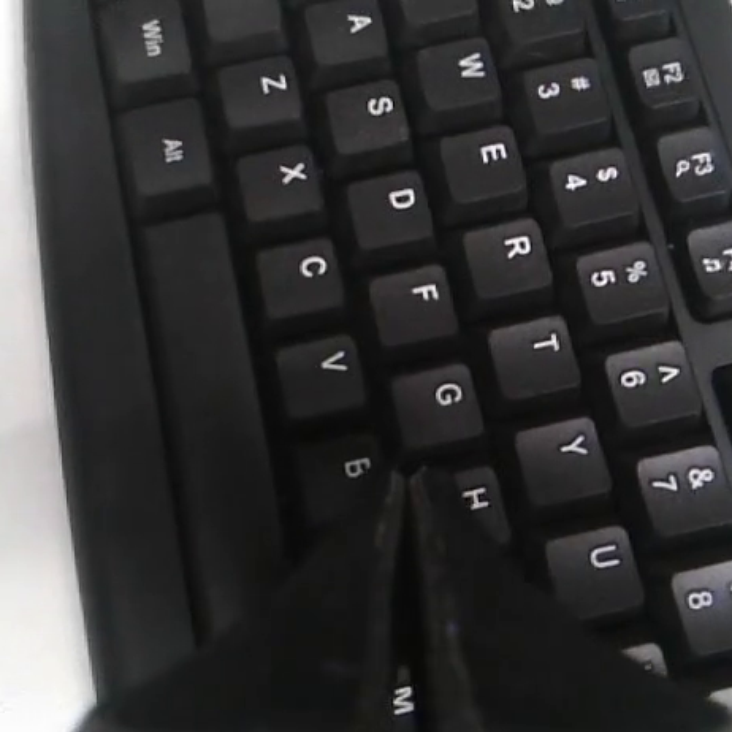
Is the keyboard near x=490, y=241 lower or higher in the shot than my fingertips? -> In the shot, the keyboard near x=490, y=241 appears higher than the fingertips.
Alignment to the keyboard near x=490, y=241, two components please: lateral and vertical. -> Correction is 16 millimeters right and 42 millimeters up.
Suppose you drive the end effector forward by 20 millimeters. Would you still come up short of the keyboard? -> yep
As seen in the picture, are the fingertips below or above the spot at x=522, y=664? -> In the picture, the fingertips are above the spot at x=522, y=664.
